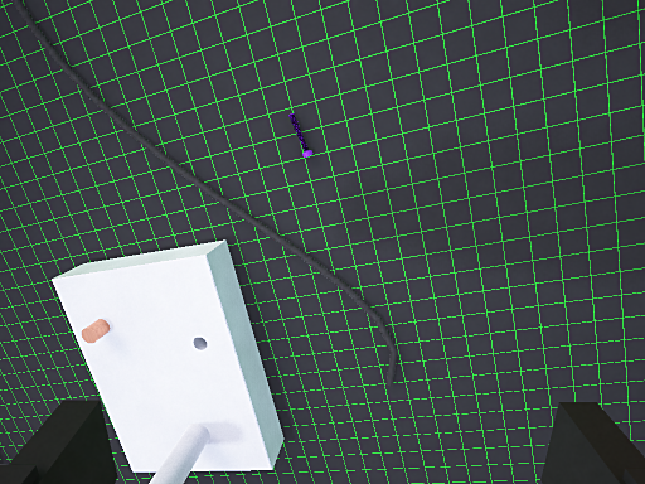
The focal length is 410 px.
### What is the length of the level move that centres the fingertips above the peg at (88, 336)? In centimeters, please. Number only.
14.4

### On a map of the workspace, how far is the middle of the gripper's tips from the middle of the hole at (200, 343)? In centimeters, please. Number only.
9.4

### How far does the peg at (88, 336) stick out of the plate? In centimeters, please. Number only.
1.0

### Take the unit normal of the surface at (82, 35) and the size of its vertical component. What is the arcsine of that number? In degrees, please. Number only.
90

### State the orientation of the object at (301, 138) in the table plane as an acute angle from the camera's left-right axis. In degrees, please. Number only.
67

